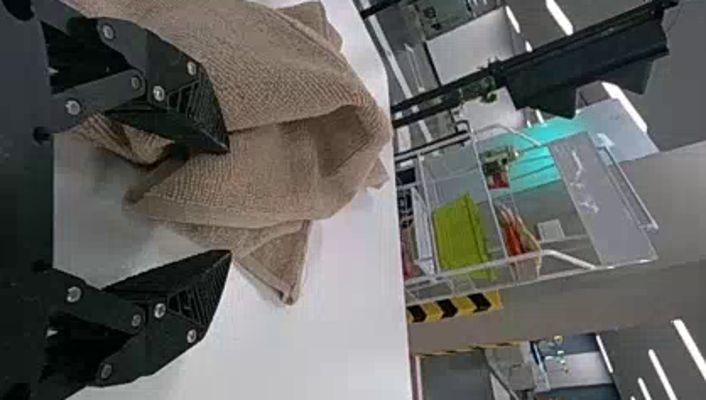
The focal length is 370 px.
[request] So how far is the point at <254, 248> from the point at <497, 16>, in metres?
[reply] 12.72 meters
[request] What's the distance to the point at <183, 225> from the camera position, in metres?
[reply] 0.21 meters
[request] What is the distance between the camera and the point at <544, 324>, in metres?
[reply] 2.30 meters
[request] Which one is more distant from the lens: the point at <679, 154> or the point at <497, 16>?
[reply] The point at <497, 16>
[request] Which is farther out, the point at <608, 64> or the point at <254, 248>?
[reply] The point at <608, 64>
